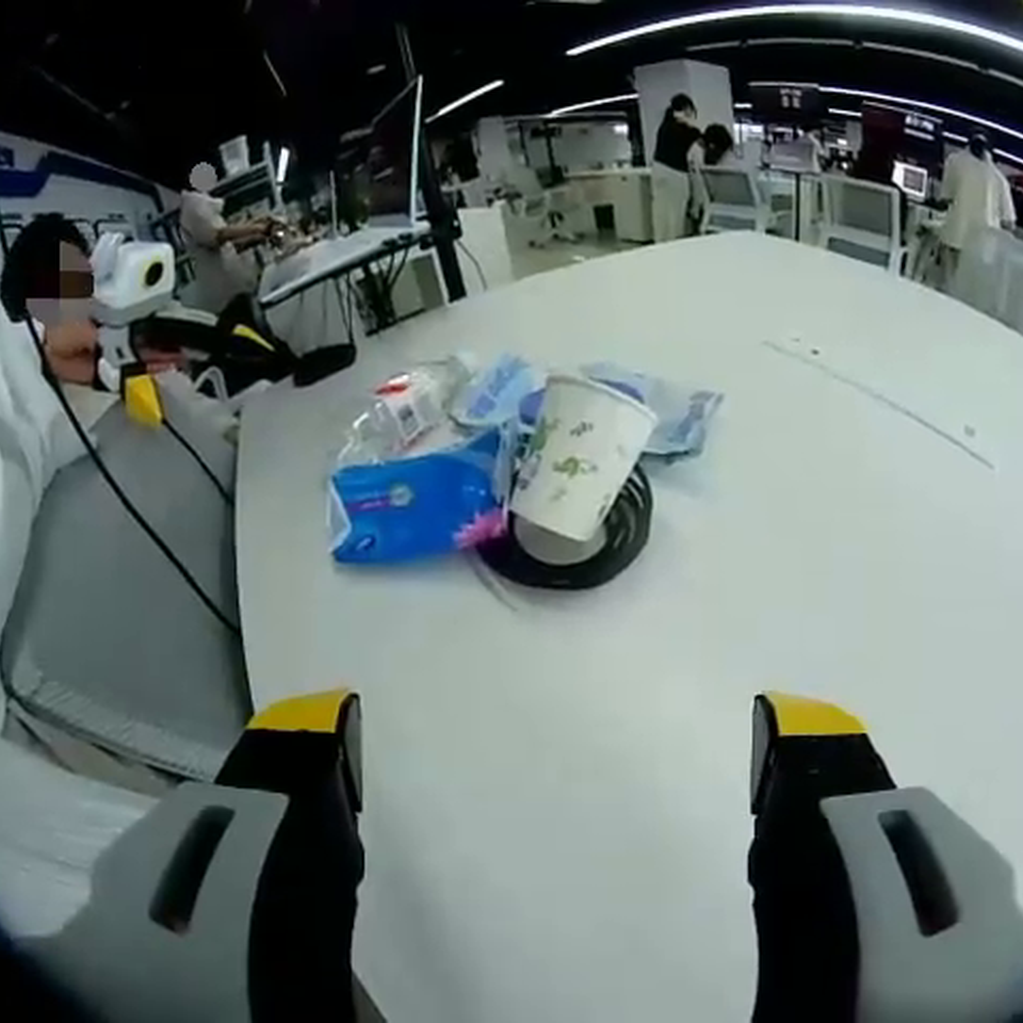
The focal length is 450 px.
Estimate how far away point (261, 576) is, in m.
0.29
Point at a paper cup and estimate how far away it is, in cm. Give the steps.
Pixel: (591, 435)
Endpoints: (541, 524), (608, 389)
Size in the image = √((608 − 541)² + (524 − 389)²) = 151 px
Real size ≈ 8.0 cm
Depth = focal length × real size ÷ size in the image = 450 × 8.0 ÷ 151 = 23.8 cm
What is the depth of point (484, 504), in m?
0.27
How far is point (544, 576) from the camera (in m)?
0.25
